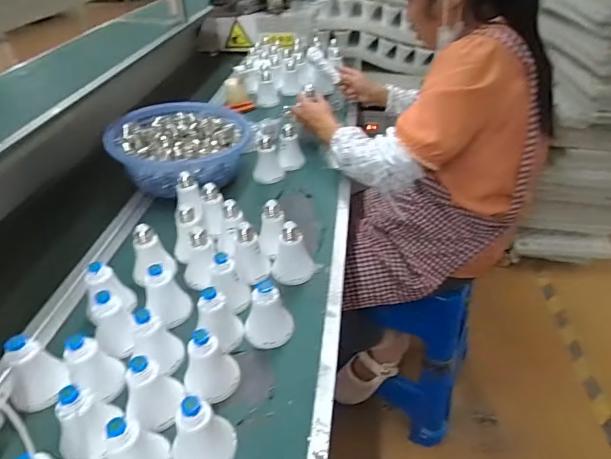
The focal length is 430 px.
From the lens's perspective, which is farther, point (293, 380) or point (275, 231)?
point (275, 231)

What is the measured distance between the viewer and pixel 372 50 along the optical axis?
1634mm

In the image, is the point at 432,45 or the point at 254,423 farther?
the point at 432,45

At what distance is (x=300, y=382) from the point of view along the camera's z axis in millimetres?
511

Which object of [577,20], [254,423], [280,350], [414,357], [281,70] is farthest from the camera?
[577,20]

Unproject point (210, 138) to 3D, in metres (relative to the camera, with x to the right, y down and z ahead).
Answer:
(-0.193, -0.185, 0.870)

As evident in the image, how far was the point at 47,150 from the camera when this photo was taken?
3.241 ft

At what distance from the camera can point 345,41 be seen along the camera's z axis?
1.65 meters

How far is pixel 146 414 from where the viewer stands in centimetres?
46.4

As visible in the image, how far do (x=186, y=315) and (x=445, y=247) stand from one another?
1.804 ft

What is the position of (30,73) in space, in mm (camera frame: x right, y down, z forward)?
(-1209, -686, 1872)

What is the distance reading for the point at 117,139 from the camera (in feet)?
2.66

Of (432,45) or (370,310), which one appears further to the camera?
(370,310)

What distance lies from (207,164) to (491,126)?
0.51 m

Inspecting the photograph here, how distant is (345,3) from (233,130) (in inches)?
37.41

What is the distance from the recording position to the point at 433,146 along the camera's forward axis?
0.74 meters

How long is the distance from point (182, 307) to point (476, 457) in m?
0.97

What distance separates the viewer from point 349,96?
1.23 m

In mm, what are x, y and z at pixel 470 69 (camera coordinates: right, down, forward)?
(275, -267, 710)

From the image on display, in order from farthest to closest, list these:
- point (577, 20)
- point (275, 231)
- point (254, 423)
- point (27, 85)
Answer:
point (27, 85) > point (577, 20) > point (275, 231) > point (254, 423)

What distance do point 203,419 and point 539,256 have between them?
1656 millimetres

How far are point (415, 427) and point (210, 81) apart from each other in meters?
1.28

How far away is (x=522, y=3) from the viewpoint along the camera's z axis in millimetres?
744
